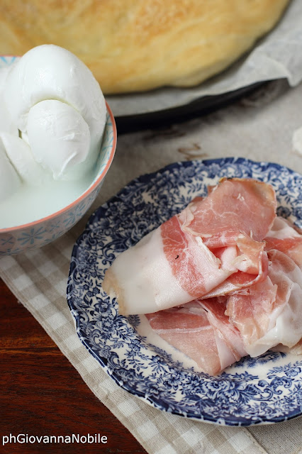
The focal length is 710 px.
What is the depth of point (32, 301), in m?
0.520
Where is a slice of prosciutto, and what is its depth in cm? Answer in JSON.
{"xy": [197, 250], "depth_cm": 50.0}
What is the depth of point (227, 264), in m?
0.485
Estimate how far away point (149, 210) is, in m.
0.571
